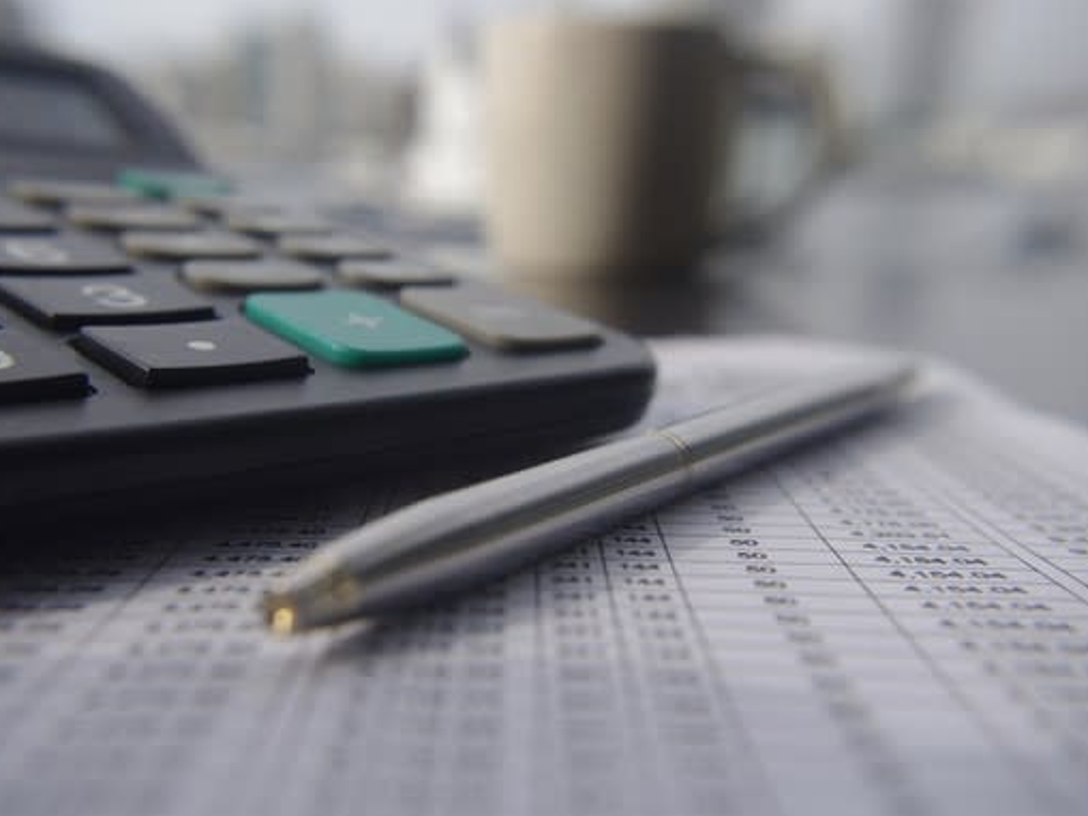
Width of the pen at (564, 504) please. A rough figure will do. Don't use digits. One centimetre.
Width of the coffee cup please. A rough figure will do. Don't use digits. Nine centimetres.
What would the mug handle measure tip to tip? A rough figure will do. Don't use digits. Seven centimetres.
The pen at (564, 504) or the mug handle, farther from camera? The mug handle.
